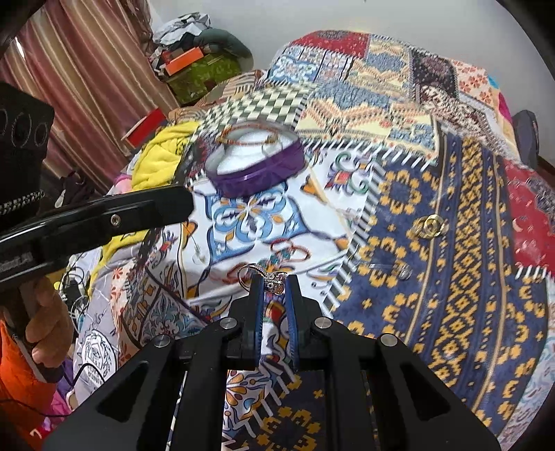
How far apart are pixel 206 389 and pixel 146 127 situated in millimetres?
1341

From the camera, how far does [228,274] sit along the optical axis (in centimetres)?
17.1

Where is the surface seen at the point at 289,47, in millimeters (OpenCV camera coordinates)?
(60, -574, 492)

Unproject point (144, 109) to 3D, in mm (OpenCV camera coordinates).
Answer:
(-1068, -1019, 1379)

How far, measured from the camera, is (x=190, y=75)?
1.194 metres

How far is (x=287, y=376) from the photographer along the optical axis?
0.400 ft

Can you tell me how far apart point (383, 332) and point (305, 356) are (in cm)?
9.1

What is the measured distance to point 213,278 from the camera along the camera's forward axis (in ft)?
0.561

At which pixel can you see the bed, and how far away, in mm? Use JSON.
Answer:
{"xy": [451, 277], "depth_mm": 119}

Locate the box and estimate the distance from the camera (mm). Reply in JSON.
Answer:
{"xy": [255, 167], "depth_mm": 190}

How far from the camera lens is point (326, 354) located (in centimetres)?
6.7

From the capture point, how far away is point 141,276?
20.3 centimetres

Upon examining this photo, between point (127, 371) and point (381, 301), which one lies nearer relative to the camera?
point (127, 371)

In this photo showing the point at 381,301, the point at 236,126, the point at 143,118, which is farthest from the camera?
the point at 143,118

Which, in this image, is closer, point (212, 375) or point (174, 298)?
point (212, 375)

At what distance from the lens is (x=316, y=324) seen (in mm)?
77

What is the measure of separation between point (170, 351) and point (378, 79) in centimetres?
62.3

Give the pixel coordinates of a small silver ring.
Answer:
(274, 281)

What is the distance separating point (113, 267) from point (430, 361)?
0.564 meters

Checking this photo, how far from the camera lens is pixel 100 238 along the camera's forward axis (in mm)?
71
